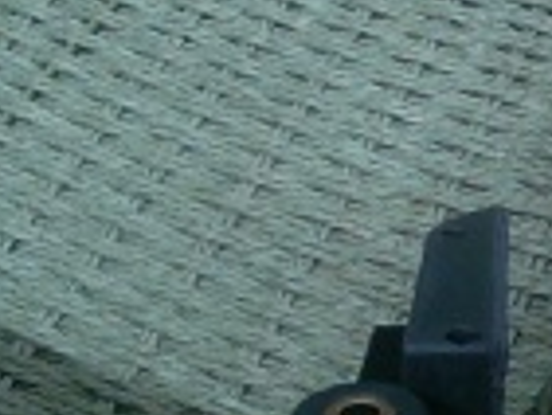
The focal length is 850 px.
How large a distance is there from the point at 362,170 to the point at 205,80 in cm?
6.0

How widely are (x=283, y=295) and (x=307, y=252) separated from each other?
13 millimetres

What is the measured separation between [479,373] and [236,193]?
0.545 ft

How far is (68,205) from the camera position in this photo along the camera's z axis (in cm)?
25.0

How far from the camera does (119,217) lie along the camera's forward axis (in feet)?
0.799

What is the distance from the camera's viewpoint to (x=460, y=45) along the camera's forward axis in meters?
0.256

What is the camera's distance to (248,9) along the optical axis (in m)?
0.282

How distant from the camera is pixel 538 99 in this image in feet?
0.779

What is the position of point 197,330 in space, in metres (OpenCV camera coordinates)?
(-0.018, 0.030, 0.218)

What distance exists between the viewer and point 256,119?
25.5 centimetres

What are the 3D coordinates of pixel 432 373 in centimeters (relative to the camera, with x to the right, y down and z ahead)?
(1.5, 1.6, 7.9)

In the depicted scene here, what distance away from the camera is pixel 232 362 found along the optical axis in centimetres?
21.1

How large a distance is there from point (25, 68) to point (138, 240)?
7.8 centimetres

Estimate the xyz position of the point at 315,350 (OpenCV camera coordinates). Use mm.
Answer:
(10, 35, 208)

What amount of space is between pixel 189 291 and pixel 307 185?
4.2cm

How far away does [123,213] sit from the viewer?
245 millimetres

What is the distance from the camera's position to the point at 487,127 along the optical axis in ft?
0.774
